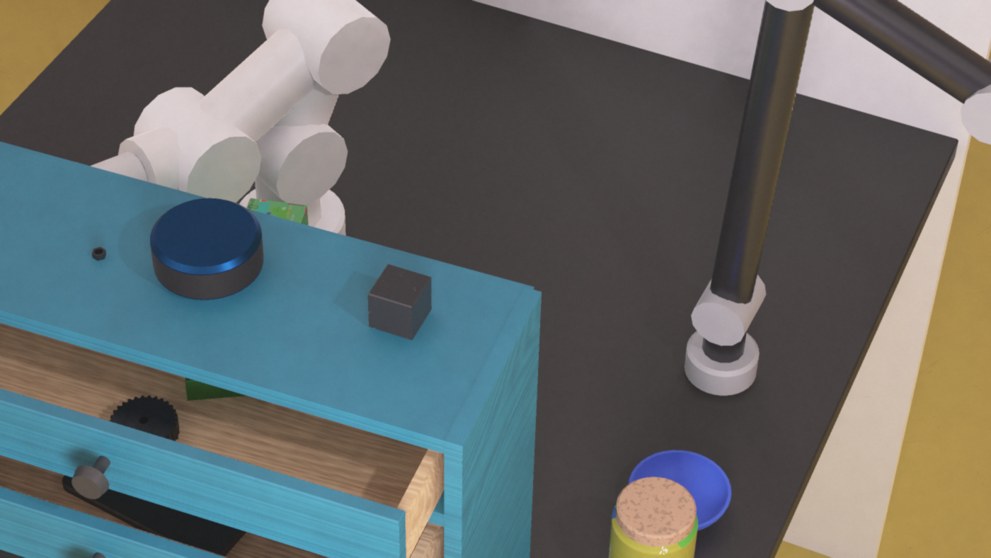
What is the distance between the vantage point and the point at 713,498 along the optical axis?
206.0 cm

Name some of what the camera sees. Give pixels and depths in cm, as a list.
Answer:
- can (207, 248): 163.6 cm
- nut (97, 251): 167.9 cm

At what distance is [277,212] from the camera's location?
80.61 inches

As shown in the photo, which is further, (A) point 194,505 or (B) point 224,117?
(B) point 224,117

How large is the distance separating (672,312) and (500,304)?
62.9 centimetres

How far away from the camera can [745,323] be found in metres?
2.094

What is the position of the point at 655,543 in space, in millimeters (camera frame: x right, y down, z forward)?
(140, 231, 1885)

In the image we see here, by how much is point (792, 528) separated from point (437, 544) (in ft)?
4.746

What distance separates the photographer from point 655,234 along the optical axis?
2335 millimetres

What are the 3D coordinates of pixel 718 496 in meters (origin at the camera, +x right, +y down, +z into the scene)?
(0.212, 0.207, 2.058)

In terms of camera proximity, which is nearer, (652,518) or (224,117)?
(652,518)

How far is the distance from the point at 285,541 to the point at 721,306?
65.0 centimetres

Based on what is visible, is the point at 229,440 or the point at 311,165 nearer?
the point at 229,440

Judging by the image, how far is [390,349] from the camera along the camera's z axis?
161.2cm

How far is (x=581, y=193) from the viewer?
93.71 inches

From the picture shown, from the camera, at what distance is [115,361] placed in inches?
67.26

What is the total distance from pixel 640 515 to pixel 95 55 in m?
0.996

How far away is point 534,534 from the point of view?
2036 millimetres
